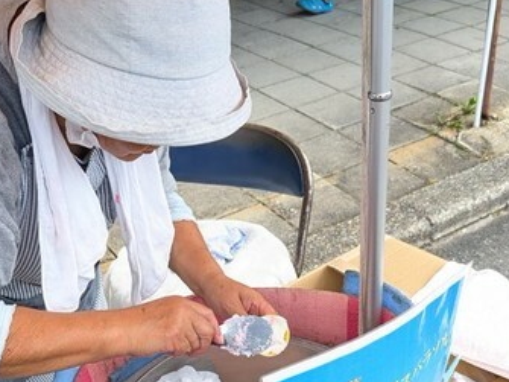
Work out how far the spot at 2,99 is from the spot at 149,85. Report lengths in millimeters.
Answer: 227 mm
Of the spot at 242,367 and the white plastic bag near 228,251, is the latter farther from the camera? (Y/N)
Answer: Y
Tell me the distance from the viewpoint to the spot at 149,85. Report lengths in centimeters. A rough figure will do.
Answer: 138 cm
